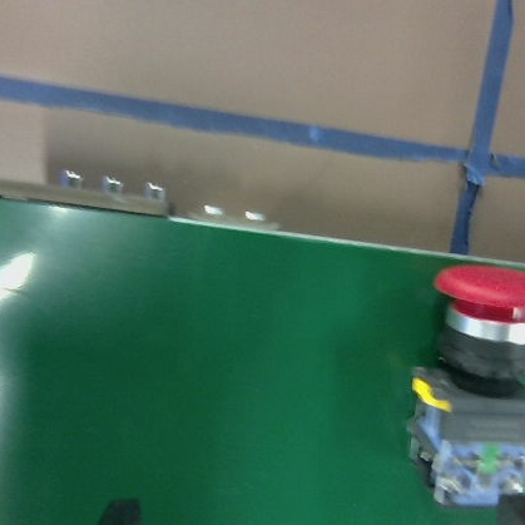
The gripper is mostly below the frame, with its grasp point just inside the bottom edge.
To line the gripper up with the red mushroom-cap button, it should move six centimetres right and six centimetres up.
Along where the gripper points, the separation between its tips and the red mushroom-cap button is five centimetres.
